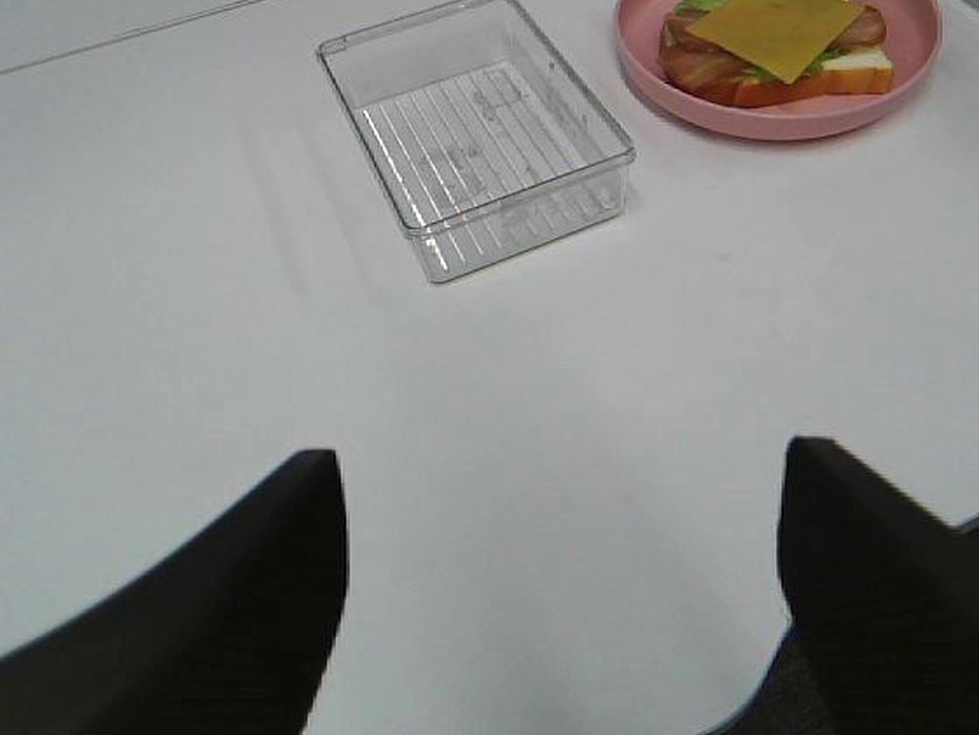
(1) Robot, how far are your fingertips from the tray at (499, 158) (cm)?
Solution: about 43.4 centimetres
